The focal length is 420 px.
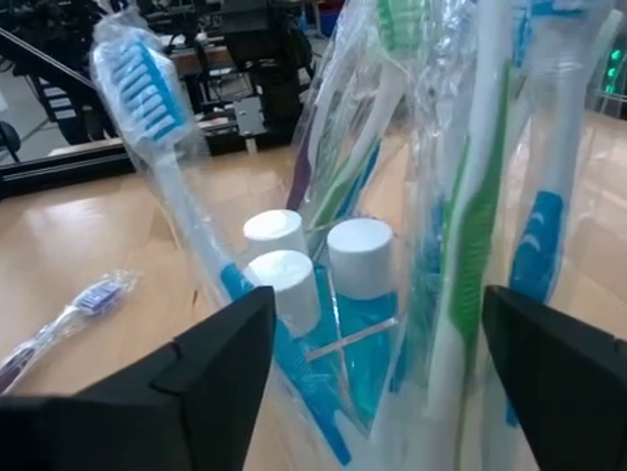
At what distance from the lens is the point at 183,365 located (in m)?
0.067

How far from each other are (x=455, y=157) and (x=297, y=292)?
61 mm

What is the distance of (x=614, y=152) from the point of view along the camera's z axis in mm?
387

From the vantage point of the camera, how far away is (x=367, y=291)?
0.143 m

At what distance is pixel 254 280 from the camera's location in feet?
0.367

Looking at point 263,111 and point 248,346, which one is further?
point 263,111

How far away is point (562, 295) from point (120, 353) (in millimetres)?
256

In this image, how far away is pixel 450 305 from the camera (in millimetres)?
100

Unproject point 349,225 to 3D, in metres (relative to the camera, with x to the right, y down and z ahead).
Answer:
(0.013, -0.004, 0.153)

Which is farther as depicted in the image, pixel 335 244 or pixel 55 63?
pixel 55 63

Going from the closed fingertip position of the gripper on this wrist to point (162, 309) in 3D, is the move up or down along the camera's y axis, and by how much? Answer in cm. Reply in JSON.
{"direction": "down", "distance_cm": 3.0}

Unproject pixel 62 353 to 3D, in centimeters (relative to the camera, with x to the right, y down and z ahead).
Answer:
(-14.7, 7.0, 26.0)

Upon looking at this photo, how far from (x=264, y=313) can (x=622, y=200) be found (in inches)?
13.25

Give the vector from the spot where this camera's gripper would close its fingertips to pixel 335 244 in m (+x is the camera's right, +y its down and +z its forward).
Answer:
(-0.011, -0.015, 0.035)

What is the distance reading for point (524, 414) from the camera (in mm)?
85

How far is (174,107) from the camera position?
0.101 metres

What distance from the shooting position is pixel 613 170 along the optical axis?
35.7 centimetres

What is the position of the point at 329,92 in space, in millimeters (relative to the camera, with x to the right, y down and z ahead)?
(7, -55, 162)

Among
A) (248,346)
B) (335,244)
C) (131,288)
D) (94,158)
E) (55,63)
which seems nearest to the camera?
(248,346)

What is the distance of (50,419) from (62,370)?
0.249 m

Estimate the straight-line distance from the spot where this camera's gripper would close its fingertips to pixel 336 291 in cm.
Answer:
4.1

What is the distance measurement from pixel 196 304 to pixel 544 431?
0.237 metres

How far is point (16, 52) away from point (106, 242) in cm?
24.1

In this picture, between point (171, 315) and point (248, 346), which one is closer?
point (248, 346)

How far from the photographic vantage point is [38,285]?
33.2 centimetres

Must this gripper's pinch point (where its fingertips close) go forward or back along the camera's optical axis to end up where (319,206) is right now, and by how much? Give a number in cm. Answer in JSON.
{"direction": "forward", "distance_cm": 7.3}

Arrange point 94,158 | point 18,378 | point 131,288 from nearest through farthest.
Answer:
point 18,378
point 131,288
point 94,158
